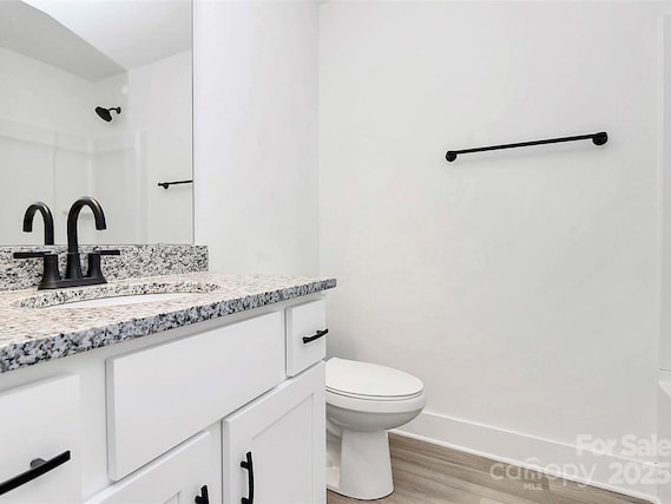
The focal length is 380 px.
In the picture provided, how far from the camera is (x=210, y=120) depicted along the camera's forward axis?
1.48 metres

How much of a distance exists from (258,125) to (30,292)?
1.16 m

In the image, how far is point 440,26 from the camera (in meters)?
1.84

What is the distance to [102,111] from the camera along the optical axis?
111 cm

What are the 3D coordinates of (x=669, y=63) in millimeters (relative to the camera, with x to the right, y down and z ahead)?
(1064, -603, 1264)

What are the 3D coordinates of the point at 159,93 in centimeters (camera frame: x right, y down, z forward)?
(-61, -55, 131)

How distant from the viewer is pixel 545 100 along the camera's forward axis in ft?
5.40

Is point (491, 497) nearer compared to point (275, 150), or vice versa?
point (491, 497)

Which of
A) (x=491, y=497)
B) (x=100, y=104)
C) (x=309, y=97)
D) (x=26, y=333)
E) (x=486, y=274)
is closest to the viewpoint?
(x=26, y=333)

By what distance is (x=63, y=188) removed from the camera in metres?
1.00

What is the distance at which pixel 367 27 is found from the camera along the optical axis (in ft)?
6.64

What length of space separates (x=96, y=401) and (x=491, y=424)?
1.72 meters

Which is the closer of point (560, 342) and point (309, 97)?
point (560, 342)

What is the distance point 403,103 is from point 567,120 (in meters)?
0.72

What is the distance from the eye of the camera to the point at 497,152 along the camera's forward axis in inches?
68.3

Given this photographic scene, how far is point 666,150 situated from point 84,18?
185 centimetres

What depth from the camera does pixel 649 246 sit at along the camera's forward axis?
4.87 ft

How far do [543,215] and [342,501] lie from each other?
1404mm

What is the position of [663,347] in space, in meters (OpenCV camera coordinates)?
(1.03, 0.30, 1.25)

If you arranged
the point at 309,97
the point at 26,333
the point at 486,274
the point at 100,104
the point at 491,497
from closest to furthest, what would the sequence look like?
the point at 26,333
the point at 100,104
the point at 491,497
the point at 486,274
the point at 309,97

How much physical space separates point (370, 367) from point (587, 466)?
931 millimetres

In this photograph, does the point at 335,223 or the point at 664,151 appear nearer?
the point at 664,151

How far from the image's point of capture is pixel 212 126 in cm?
148
